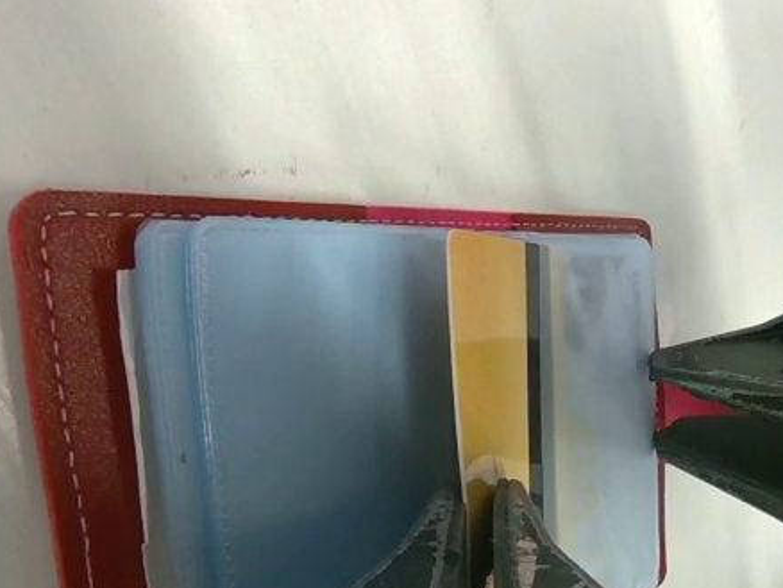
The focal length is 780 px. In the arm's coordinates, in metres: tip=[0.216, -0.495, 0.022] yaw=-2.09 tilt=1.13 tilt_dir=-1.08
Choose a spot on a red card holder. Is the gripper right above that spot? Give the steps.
Red card holder: pixel (68, 226)
Where the gripper would land: (434, 494)
Gap right in the image ≈ -0.071 m
Gap up in the image ≈ 0.044 m
Image right, in the arm's axes = (cos(yaw), sin(yaw)) = (cos(-2.09), sin(-2.09)) = (-0.496, -0.868)
Image up, in the arm's axes = (-sin(yaw), cos(yaw)) = (0.868, -0.496)
Move = gap right × image right + gap up × image up = -0.071 × (-0.496, -0.868) + 0.044 × (0.868, -0.496) = (0.073, 0.040) m
Target = tip + move = (0.216, -0.495) + (0.073, 0.040) = (0.289, -0.455) m
Length of the move = √(0.073² + 0.040²) = 0.083 m
Lined up (within 0.02 m)? 0.083 ≥ 0.02, so no
